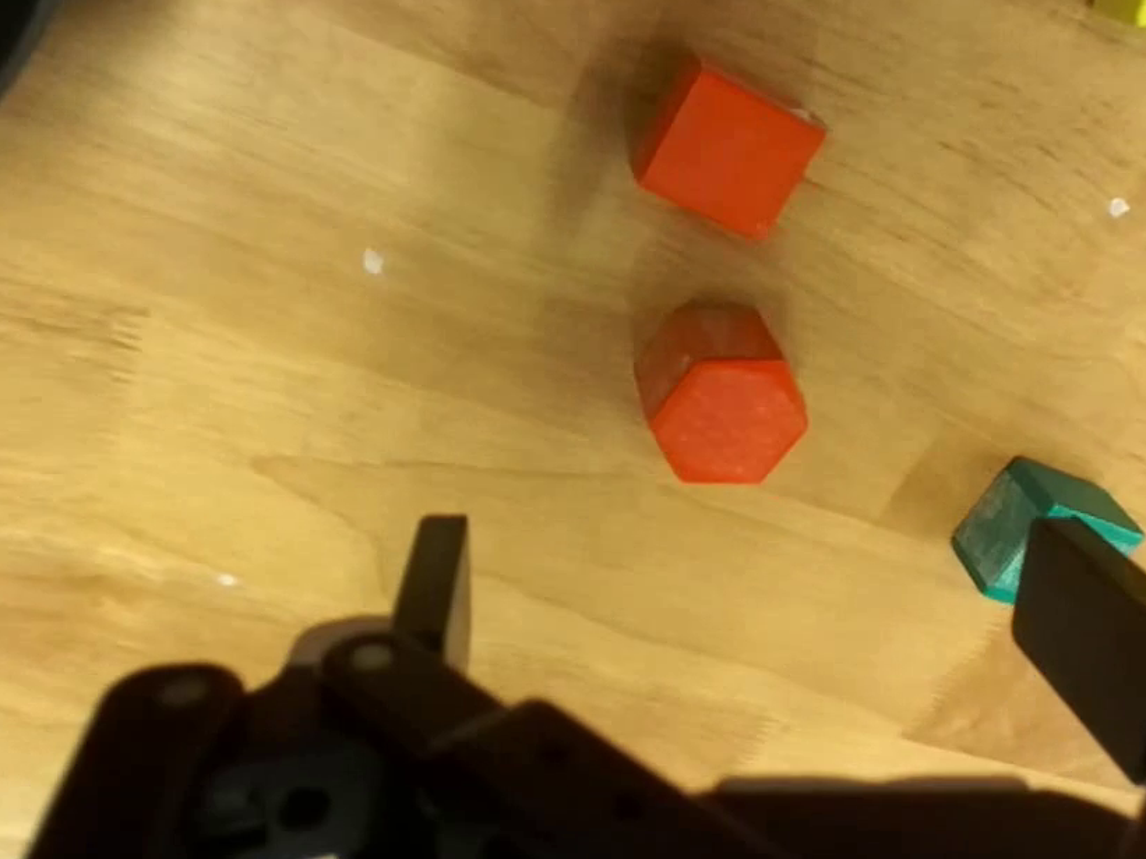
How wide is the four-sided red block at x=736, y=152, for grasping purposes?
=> 1.3 in.
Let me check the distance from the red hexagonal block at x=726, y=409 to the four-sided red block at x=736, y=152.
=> 2.2 in.
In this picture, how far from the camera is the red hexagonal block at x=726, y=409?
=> 9.3 in.
